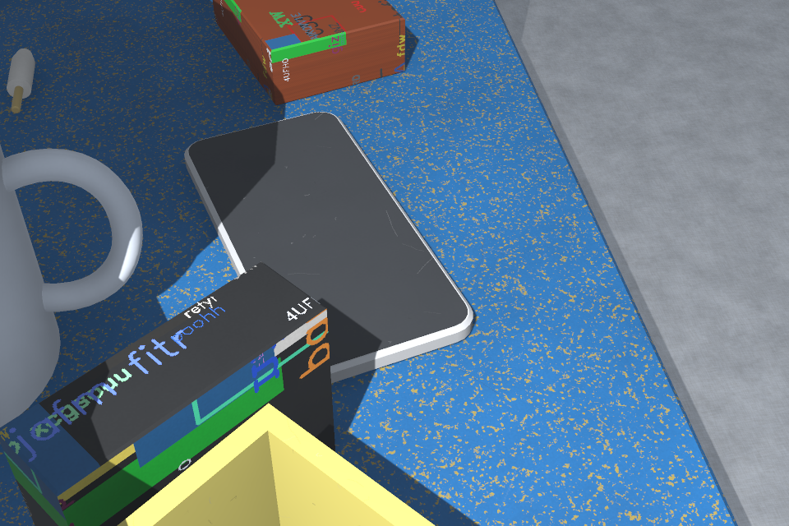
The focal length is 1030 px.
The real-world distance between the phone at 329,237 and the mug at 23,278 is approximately 117 millimeters.
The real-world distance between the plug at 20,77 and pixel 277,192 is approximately 150 millimeters.
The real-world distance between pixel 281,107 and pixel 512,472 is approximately 224 millimeters.
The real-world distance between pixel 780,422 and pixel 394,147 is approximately 1114 millimeters.
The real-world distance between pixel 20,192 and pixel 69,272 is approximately 58 millimeters.
